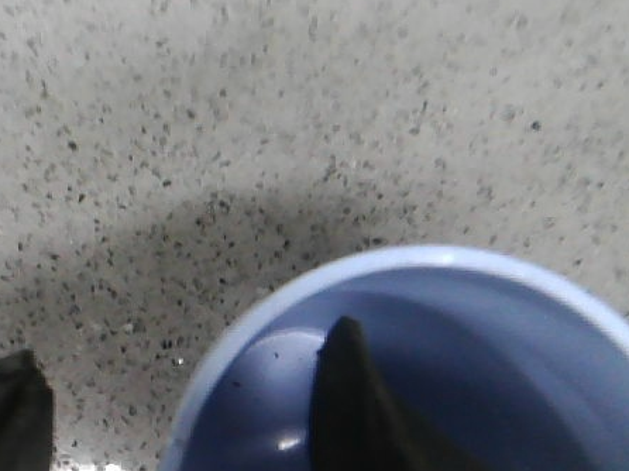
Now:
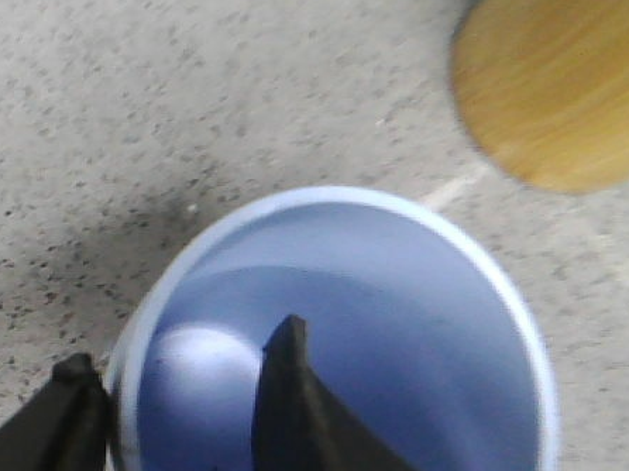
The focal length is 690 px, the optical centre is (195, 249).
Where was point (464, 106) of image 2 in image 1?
out of view
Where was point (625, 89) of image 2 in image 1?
out of view
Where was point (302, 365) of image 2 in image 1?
on the gripper
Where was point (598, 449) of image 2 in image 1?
out of view
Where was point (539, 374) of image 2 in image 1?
out of view
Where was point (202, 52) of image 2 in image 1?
out of view
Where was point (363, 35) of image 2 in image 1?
out of view
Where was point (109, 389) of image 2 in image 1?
on the gripper
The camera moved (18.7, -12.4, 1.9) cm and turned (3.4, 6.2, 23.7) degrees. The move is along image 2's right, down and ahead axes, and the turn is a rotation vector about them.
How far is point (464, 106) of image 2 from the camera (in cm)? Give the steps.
In image 1: out of view, so can't triangulate
Depth by eye ≈ 23.6 cm
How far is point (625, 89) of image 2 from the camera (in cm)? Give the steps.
In image 1: out of view, so can't triangulate
Depth by eye ≈ 17.8 cm
